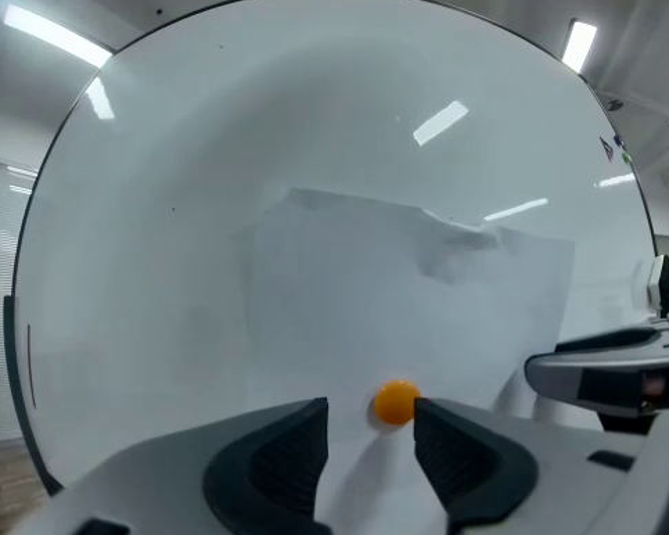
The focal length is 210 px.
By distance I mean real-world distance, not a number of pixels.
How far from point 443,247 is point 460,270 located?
19 millimetres

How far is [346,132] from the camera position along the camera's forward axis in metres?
0.149

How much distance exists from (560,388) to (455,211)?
5.33 inches

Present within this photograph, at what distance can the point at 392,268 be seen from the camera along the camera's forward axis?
125mm

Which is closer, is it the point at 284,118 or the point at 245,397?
the point at 245,397

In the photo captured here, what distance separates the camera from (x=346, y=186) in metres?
0.138

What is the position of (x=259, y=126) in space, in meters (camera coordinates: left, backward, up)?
(0.062, -0.154, 0.112)

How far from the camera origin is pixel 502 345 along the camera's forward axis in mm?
108

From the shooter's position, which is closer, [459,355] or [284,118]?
[459,355]

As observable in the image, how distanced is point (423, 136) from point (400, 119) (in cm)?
2.3

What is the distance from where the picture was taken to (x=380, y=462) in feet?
0.336

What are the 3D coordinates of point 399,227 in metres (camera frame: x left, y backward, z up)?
(-0.041, -0.130, 0.026)

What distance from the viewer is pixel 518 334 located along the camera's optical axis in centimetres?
10.8

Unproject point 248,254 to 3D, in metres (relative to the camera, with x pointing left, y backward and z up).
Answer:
(0.054, -0.132, 0.009)

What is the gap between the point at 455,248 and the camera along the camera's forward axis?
0.126 meters

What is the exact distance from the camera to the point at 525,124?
0.153 m

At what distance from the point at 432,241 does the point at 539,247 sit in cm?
9.8

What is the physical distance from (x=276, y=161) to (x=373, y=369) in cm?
15.4

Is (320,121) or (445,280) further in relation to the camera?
(320,121)

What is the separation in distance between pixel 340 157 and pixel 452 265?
0.108 m

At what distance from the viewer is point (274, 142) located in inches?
5.90
